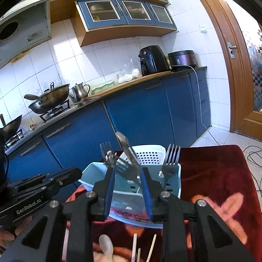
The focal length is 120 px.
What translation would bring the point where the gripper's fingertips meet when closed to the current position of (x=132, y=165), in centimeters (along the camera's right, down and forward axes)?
(0.6, 0.8, 6.2)

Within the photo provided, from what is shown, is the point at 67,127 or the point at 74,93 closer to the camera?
the point at 67,127

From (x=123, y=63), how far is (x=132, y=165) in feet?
4.10

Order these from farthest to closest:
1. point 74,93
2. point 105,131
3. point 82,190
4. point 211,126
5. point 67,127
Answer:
point 211,126 → point 74,93 → point 105,131 → point 67,127 → point 82,190

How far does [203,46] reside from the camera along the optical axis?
37.92 inches

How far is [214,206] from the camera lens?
0.630 feet

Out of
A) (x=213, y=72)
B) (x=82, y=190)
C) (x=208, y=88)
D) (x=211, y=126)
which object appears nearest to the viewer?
(x=82, y=190)

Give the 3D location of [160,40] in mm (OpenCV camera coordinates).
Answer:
(416, -1254, 1321)

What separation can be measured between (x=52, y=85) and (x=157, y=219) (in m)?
0.74

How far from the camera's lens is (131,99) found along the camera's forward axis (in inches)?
29.29

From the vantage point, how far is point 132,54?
1.19m

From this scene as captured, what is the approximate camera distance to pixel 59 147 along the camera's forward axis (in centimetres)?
58.3

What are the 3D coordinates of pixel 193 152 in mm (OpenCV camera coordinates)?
(215, 72, 381)

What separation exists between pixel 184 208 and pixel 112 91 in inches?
25.72

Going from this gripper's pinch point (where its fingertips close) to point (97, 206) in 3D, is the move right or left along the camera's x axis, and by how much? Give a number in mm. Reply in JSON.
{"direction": "left", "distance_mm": 19}

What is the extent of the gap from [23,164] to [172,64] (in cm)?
157.7

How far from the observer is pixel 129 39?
3.693 ft

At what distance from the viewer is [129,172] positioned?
0.623ft

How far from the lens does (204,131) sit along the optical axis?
52.99 inches

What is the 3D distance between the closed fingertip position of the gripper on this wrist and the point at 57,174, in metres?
0.11

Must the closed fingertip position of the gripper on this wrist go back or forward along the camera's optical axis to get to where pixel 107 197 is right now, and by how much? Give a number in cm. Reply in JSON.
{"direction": "back", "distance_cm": 4.6}

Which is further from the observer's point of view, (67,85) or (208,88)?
(208,88)

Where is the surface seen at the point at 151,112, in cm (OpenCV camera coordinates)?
(14.2, -12.6, 84.6)

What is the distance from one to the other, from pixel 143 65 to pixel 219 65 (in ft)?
2.80

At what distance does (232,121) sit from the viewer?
43.14 inches

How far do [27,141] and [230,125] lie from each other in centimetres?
187.3

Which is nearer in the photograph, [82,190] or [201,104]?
[82,190]
